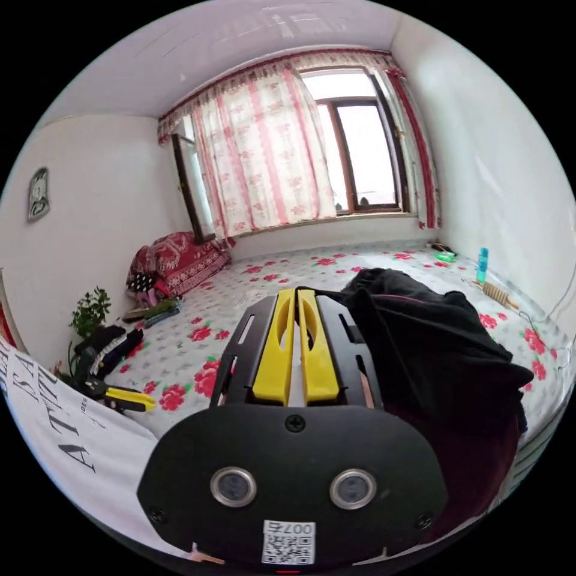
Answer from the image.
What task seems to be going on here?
Handling dark clothing or fabric
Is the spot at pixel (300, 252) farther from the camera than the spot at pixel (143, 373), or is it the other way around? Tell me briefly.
Probably the spot at pixel (300, 252).
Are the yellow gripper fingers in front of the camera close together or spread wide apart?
Close together
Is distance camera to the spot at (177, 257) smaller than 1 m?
No
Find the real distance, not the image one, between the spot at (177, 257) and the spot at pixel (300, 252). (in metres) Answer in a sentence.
I'd say 1.45 m.
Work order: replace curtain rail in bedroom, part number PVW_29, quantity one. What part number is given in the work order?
The part number is PVW_29.
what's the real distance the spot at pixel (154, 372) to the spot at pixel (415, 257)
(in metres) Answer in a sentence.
The distance is about 2.22 m.
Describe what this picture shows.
A fisheye view from a black and yellow gripper shows a bright room with a flower-patterned surface, a heap of dark fabric, a curtained window and a green plant on the left.
